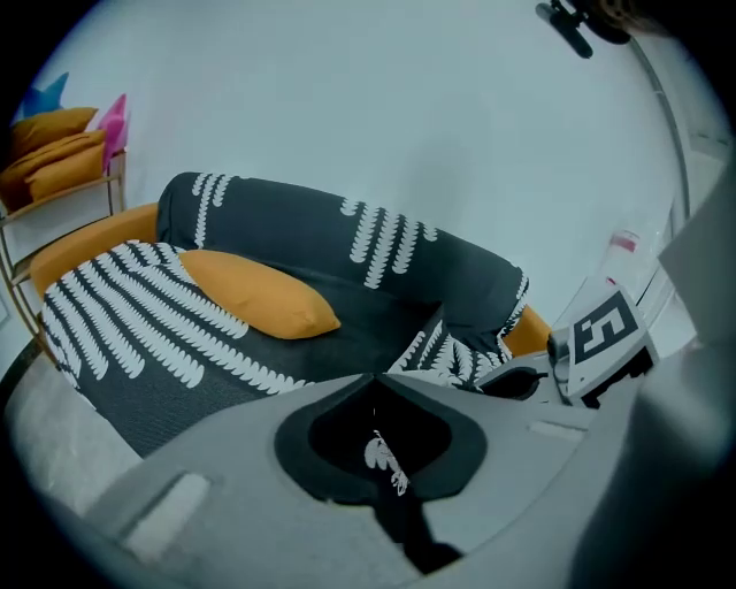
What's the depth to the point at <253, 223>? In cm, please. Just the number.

46.5

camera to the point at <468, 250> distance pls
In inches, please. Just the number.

20.9

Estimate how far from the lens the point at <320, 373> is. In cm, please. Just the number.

29.5

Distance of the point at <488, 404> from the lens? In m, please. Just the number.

0.062

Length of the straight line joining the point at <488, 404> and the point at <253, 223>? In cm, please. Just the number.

64.4

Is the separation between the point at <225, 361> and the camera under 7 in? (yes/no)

no

